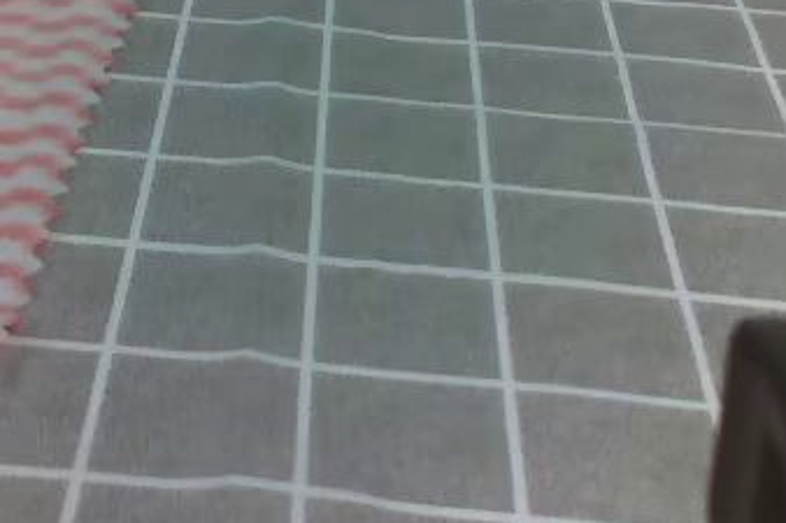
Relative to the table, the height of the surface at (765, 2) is 0 cm.
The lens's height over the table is 23 cm.
